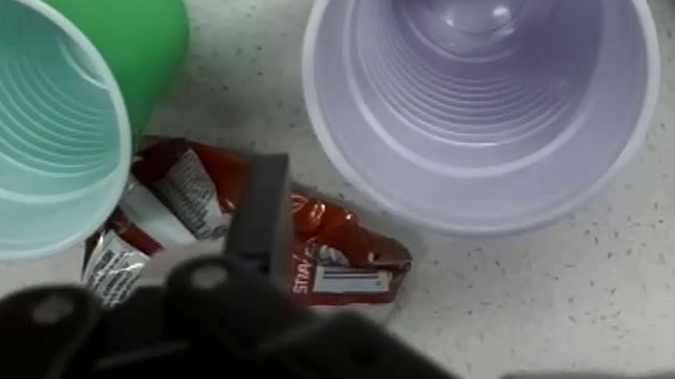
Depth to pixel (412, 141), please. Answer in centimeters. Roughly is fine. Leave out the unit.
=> 27
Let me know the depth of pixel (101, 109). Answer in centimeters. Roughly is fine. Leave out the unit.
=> 36
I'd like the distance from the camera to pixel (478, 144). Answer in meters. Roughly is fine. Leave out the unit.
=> 0.28
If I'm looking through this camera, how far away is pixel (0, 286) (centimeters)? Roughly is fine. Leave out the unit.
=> 44
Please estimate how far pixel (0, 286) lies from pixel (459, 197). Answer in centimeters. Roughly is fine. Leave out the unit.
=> 27
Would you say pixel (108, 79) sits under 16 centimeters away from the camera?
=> no
